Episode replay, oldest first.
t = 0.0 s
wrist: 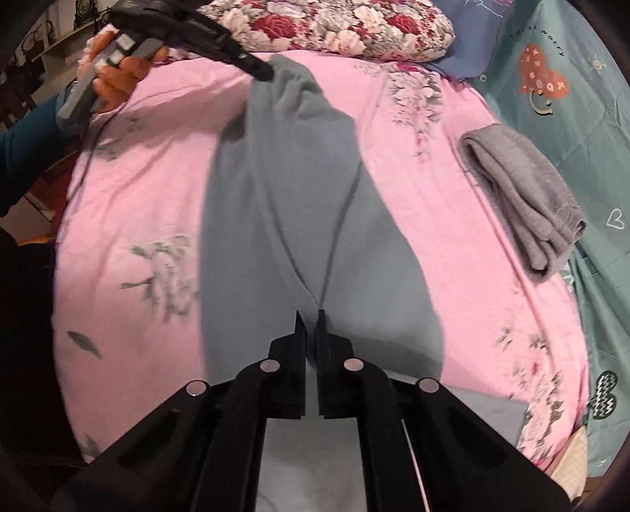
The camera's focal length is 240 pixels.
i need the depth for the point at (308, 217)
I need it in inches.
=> around 7.3 inches
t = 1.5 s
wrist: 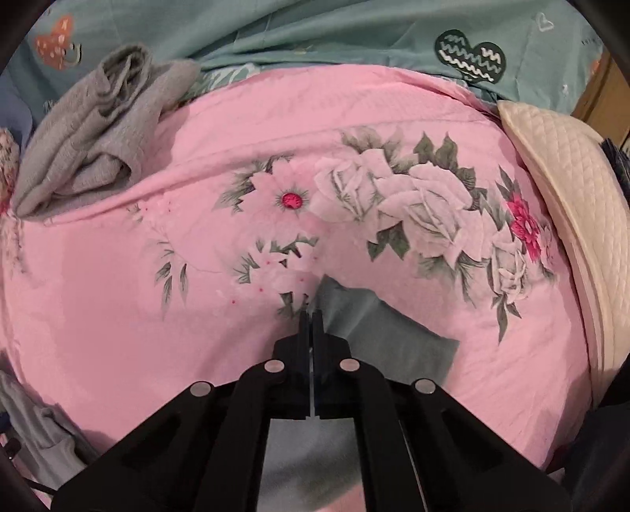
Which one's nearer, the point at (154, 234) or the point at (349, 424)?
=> the point at (349, 424)
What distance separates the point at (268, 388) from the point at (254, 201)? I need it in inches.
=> around 5.4 inches
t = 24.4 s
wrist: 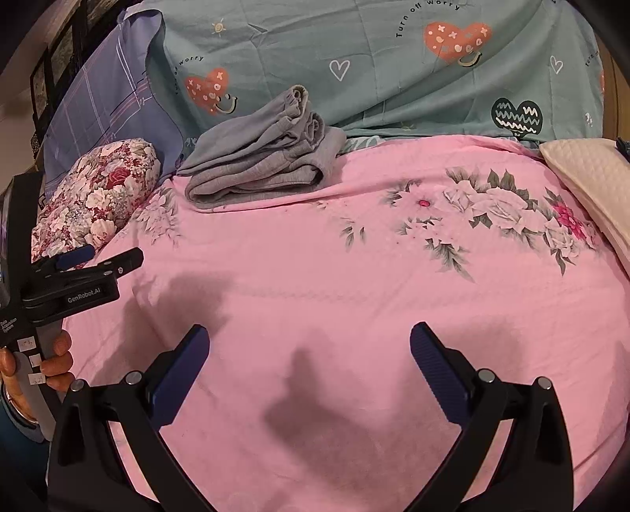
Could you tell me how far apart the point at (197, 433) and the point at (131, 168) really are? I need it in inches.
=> around 24.8 inches
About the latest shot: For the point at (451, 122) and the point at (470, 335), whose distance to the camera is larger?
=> the point at (451, 122)
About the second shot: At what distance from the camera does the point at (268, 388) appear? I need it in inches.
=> around 2.7 inches
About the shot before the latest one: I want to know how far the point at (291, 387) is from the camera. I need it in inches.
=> around 2.8 inches
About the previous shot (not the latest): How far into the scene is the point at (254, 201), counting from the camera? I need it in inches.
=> around 6.9 inches
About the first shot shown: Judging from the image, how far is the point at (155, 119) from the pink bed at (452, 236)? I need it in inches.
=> around 15.1 inches
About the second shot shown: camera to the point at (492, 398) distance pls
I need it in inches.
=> around 4.8 inches
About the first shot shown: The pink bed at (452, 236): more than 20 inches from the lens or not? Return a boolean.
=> false
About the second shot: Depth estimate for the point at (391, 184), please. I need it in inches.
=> around 7.3 inches
